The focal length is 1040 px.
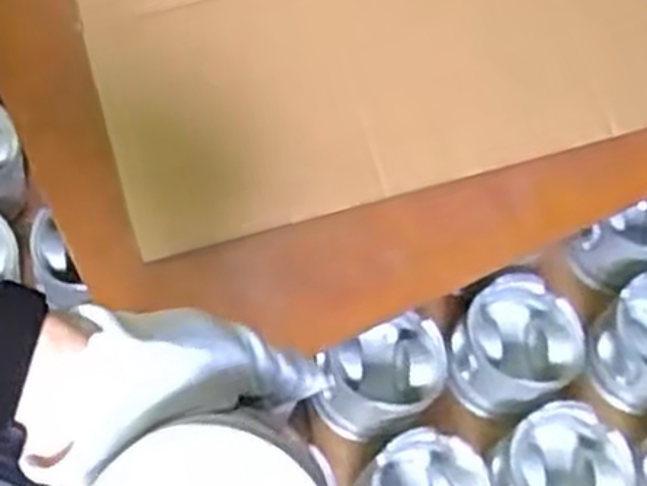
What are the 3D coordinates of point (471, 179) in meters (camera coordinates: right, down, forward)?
(0.111, -0.050, 0.818)

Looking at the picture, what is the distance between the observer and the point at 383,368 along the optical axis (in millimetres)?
852

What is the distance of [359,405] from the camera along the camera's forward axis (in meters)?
0.803

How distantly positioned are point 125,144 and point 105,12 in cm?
10.5

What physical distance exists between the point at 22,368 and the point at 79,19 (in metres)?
0.477

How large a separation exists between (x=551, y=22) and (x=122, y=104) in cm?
34.7

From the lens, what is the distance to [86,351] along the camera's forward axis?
378 mm

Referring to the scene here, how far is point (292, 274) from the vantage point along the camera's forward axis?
793 mm

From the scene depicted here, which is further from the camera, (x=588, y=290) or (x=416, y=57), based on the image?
(x=588, y=290)

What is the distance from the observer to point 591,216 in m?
0.835

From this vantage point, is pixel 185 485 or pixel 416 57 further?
pixel 416 57

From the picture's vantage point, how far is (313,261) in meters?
0.794

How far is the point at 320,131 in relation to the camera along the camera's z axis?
0.801m

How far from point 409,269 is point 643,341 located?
0.202 meters

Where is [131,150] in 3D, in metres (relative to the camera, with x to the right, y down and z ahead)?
(-0.148, -0.071, 0.789)

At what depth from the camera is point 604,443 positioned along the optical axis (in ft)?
2.696

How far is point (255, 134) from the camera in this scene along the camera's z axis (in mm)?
792

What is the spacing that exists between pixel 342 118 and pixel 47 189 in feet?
0.788

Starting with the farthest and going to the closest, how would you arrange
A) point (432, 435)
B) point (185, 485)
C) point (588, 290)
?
point (588, 290)
point (432, 435)
point (185, 485)

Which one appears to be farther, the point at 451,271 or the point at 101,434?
the point at 451,271

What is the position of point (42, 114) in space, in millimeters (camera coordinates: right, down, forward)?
(-225, -102, 808)

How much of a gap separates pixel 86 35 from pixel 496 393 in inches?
16.64

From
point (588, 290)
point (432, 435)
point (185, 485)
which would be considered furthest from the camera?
point (588, 290)
